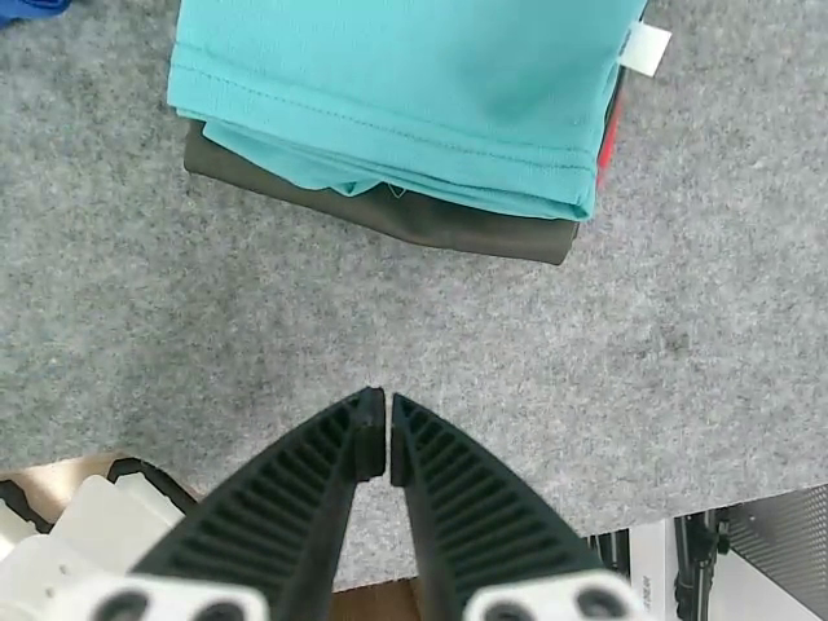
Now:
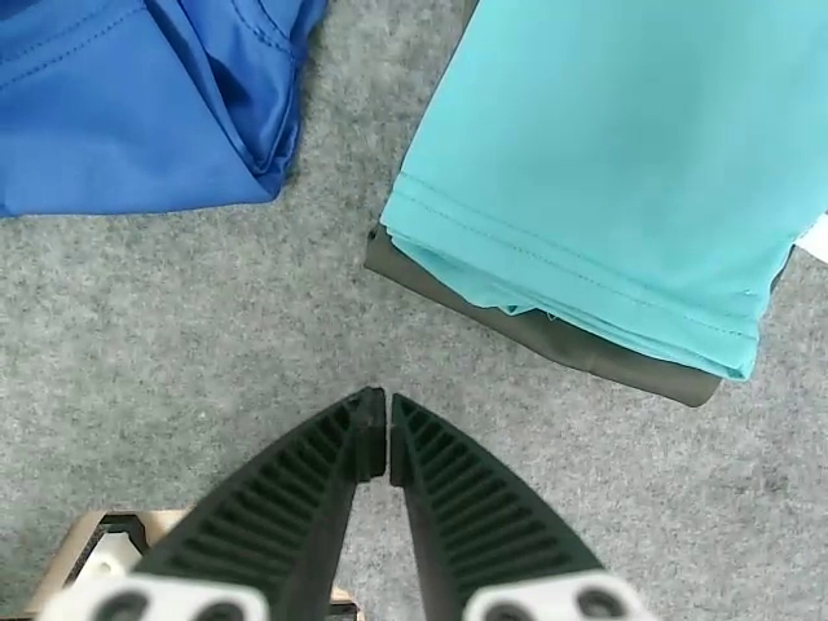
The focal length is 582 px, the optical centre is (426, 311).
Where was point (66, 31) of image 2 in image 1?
out of view
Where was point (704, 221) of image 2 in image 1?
[515, 50]
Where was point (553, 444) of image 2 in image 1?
[438, 336]
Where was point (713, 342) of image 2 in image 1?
[549, 180]
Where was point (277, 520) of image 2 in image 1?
on the gripper
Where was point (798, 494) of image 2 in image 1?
[701, 350]
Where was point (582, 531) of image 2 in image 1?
[489, 422]
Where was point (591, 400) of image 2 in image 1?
[470, 284]
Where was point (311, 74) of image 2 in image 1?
out of view
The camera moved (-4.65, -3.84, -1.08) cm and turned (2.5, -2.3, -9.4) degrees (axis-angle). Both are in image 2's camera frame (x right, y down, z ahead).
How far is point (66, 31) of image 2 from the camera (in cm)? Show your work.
Match in image 1: out of view, so can't triangulate
Depth by eye ≈ 19.6 cm
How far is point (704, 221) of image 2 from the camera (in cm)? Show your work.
Match in image 1: (515, 50)
Lens distortion: small
With the camera's turn undone = (515, 50) rotated by (-2.5, 2.3, 9.4) degrees = (576, 97)
Parallax in x = 576 − 704 = -128 px
Pixels from centre = 576 − 426 = 150 px
Depth = (focal length × move right − pixels from centre × move ahead) / parallax = (582 × (-4.65) − 150 × (-1.08)) / (-128) = (-2706.3 − (-162)) / (-128) = -2544.3 / (-128) = 19.9 cm
